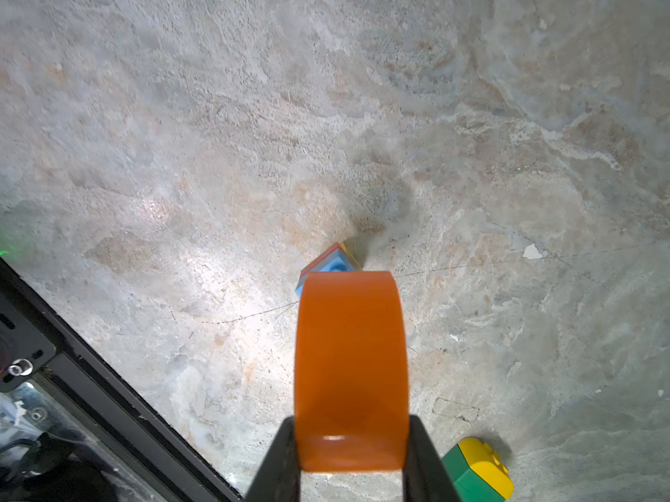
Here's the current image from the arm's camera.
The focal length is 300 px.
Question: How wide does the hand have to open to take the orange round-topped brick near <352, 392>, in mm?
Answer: 30 mm

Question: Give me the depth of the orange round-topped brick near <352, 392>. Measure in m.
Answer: 0.08 m

